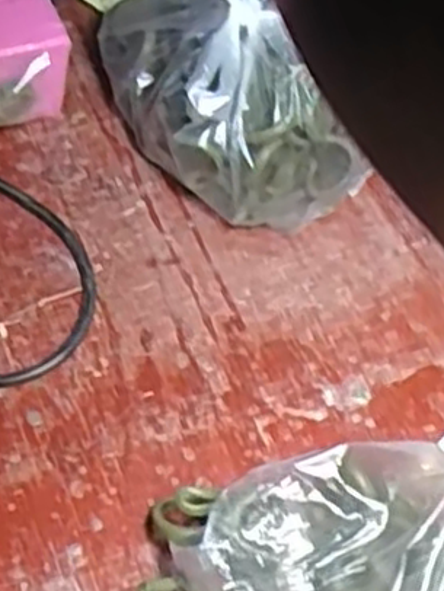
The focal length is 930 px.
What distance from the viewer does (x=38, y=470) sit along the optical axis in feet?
1.090

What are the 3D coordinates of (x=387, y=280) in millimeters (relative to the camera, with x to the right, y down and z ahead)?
(66, -6, 388)

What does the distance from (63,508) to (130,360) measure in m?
0.064

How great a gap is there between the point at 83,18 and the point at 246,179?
0.487 feet

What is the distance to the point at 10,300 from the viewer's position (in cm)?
37.0

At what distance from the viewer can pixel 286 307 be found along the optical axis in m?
0.378

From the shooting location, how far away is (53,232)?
387 millimetres

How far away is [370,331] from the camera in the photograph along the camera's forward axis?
37.5cm

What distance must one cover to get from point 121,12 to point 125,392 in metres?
0.175

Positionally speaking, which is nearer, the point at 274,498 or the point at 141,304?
the point at 274,498

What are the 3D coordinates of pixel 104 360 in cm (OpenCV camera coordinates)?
(-4.6, 2.5, 35.8)

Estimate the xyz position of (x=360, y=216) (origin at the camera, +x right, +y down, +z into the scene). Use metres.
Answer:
(0.058, -0.034, 0.403)

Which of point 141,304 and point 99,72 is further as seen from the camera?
point 99,72

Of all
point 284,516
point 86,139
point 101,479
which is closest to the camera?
point 284,516

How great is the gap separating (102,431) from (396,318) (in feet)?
0.412

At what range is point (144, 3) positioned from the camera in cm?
40.2

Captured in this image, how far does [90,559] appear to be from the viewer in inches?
12.54

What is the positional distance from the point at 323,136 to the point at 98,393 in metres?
0.132

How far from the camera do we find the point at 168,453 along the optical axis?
0.341m

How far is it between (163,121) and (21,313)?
9.8cm

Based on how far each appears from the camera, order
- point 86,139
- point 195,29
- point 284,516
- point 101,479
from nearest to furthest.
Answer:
point 284,516, point 101,479, point 195,29, point 86,139

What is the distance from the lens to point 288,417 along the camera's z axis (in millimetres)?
353
